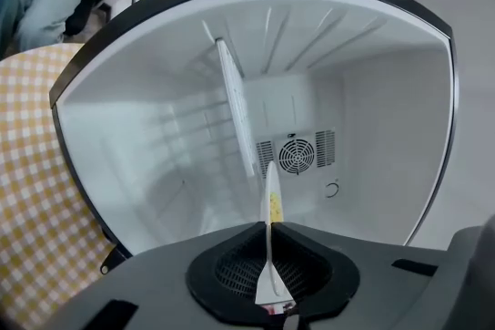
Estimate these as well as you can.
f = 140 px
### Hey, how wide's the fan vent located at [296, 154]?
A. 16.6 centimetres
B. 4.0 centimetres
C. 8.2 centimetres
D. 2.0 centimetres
C

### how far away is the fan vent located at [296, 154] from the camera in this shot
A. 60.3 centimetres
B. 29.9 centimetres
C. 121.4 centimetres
B

